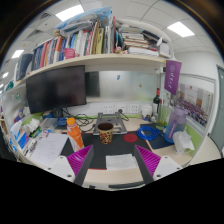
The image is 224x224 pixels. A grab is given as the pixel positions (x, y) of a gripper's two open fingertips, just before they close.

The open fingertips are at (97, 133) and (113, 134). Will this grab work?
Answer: Yes

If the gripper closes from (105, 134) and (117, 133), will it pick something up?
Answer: No

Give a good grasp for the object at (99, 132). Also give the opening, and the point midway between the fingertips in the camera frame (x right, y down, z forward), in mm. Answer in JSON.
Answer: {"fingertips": [[97, 135], [114, 133]], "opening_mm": 90, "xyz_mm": [-34, 122, 458]}

